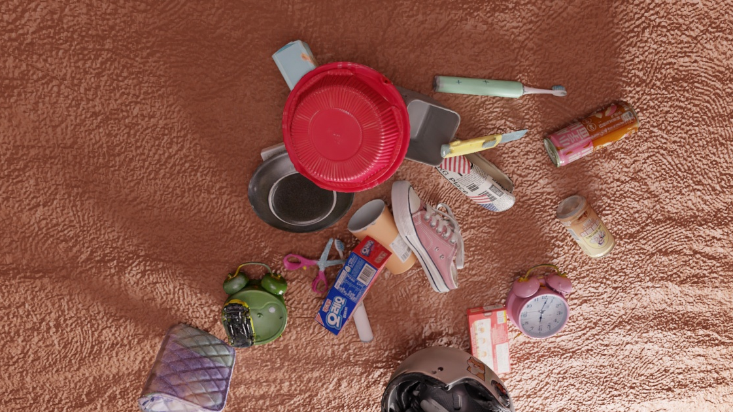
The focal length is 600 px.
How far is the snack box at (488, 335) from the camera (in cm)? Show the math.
Edge pixels: (490, 305), (498, 374)
Real size ~ 13.7 cm
Size in the image = sqrt((498 - 490)**2 + (374 - 305)**2) = 69 px
Distance = focal length * real size / size in the image = 600 * 13.7 / 69 = 119.1 cm
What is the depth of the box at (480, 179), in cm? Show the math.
Edge pixels: (445, 157), (507, 209)
Real size ~ 13.7 cm
Size in the image = sqrt((507 - 445)**2 + (209 - 157)**2) = 81 px
Distance = focal length * real size / size in the image = 600 * 13.7 / 81 = 101.5 cm
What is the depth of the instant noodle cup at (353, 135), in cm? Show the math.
Edge pixels: (345, 62), (345, 192)
Real size ~ 18.7 cm
Size in the image = 192 - 62 = 130 px
Distance = focal length * real size / size in the image = 600 * 18.7 / 130 = 86.3 cm
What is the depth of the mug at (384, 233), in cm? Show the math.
Edge pixels: (358, 208), (414, 264)
Real size ~ 13.8 cm
Size in the image = sqrt((414 - 358)**2 + (264 - 208)**2) = 79 px
Distance = focal length * real size / size in the image = 600 * 13.8 / 79 = 104.8 cm
